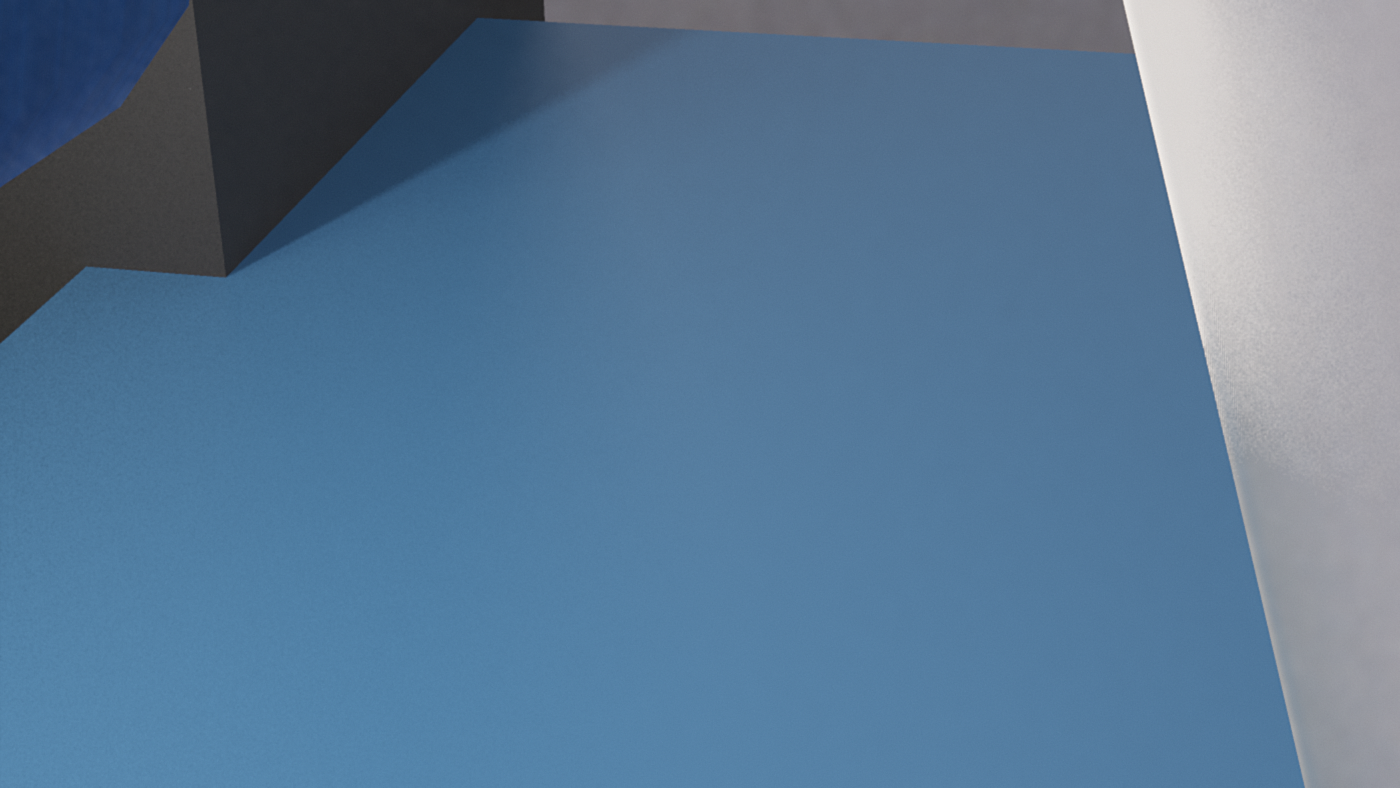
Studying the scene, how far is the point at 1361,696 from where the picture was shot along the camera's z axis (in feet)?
0.99

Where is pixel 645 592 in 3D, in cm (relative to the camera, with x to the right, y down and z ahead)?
(-2.0, 7.2, 81.0)

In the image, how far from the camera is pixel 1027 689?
2.471ft

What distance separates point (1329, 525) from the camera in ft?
0.96

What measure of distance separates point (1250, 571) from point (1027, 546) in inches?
3.22

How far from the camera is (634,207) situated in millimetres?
1134

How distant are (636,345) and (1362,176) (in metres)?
0.73

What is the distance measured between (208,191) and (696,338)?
9.61 inches

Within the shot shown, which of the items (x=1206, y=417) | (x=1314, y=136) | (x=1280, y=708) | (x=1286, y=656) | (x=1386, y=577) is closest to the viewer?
(x=1314, y=136)

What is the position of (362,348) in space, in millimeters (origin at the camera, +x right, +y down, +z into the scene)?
(-151, -20, 993)

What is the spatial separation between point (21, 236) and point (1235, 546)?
59.8 cm

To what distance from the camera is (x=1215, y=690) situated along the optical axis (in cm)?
75.1

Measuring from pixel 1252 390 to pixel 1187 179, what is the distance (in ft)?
0.10

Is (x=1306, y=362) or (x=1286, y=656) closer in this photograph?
(x=1306, y=362)

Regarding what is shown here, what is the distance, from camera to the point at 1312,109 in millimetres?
265

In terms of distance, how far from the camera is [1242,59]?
0.875 ft

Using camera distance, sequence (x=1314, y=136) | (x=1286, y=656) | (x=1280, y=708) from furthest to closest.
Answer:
(x=1280, y=708)
(x=1286, y=656)
(x=1314, y=136)

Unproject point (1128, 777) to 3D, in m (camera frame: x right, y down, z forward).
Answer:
(0.137, 0.122, 0.709)

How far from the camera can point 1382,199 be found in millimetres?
266

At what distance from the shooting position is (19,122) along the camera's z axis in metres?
0.24

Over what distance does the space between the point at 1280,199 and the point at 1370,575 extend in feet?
0.18

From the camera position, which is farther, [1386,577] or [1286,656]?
[1286,656]
